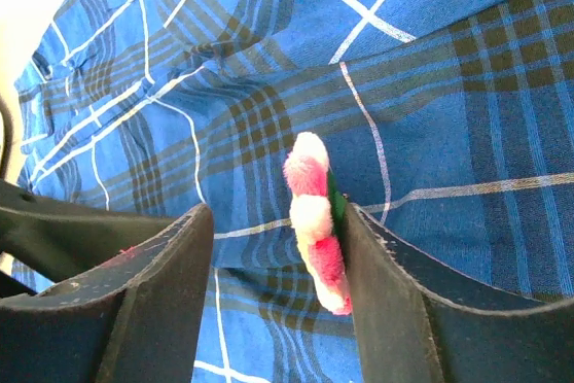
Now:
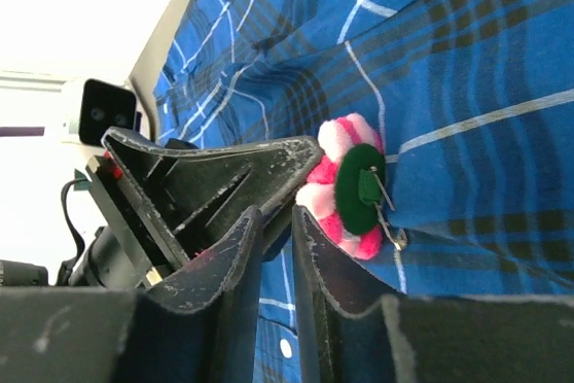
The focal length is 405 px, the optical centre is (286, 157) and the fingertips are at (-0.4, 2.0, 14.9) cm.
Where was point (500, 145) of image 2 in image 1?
[563, 211]
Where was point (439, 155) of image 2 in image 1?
[479, 212]
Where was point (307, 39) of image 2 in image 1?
[284, 52]
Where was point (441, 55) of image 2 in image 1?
[479, 96]
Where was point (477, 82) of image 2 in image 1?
[542, 136]
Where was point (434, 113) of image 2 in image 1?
[477, 163]
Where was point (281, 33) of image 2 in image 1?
[235, 39]
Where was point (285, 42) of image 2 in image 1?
[251, 52]
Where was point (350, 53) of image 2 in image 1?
[345, 76]
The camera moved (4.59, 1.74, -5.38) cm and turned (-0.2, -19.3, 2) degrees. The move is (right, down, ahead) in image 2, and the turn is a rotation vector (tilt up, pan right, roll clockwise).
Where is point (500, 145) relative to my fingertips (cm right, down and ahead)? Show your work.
In image 1: (563, 211)
Lens distortion: small
Corrected for the turn = (563, 211) rotated by (0.2, 19.3, -2) degrees = (839, 214)
Disparity in x = 839 - 500 = 339 px
Pixels from centre = 839 - 286 = 553 px
Depth = (focal length · move right - pixels from centre · move ahead) / disparity = (405 · 4.59 - 553 · (-5.38)) / 339 = (1858.95 - (-2975.14)) / 339 = 4834.09 / 339 = 14.3 cm
Right of the camera = (x - centre x) · depth / focal length = (500 - 286) · 14.3 / 405 = 7.6 cm
Down from the camera = (y - centre y) · depth / focal length = (145 - 157) · 14.3 / 405 = -0.4 cm
From the fingertips = (right, down, depth) - fingertips = (7.6, -0.4, 14.3) - (-0.4, 2.0, 14.9) = (8.0, -2.4, -0.6) cm
Is that point where the fingertips would close? no
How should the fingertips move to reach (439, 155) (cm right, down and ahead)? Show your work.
In image 1: (479, 212)
Lens distortion: small
Corrected for the turn = (479, 212) rotated by (0.2, 19.3, -2) degrees = (690, 214)
Disparity in x = 690 - 439 = 251 px
Pixels from centre = 690 - 286 = 404 px
Depth = (focal length · move right - pixels from centre · move ahead) / disparity = (405 · 4.59 - 404 · (-5.38)) / 251 = (1858.95 - (-2173.52)) / 251 = 4032.47 / 251 = 16.1 cm
Right of the camera = (x - centre x) · depth / focal length = (439 - 286) · 16.1 / 405 = 6.1 cm
Down from the camera = (y - centre y) · depth / focal length = (155 - 157) · 16.1 / 405 = -0.1 cm
From the fingertips = (right, down, depth) - fingertips = (6.1, -0.1, 16.1) - (-0.4, 2.0, 14.9) = (6.5, -2.1, 1.2) cm
Is that point where the fingertips would close? no
